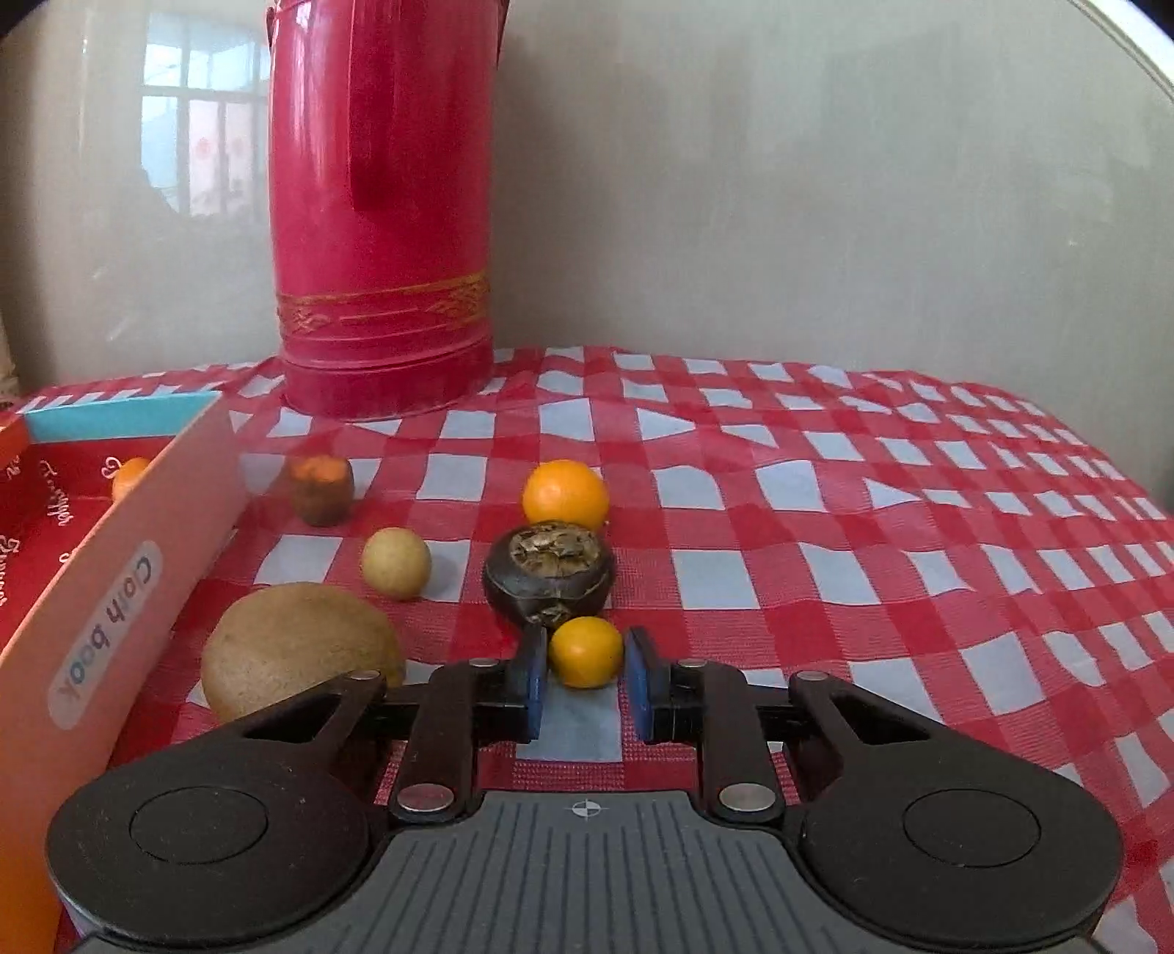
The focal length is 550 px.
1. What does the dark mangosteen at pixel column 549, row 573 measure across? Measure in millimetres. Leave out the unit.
43
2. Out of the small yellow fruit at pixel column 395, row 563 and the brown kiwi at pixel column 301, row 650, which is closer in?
brown kiwi
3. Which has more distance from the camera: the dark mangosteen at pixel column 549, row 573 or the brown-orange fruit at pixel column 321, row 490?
brown-orange fruit
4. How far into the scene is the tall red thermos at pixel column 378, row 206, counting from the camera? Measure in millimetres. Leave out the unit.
241
